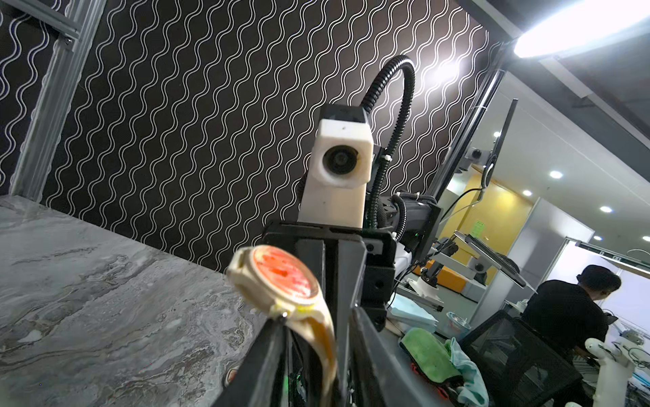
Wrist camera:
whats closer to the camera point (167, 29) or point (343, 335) Point (343, 335).
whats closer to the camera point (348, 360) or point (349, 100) Point (348, 360).
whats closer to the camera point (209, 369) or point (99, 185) Point (209, 369).
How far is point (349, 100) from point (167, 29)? 50.6 cm.
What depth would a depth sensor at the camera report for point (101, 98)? 59.3 cm.
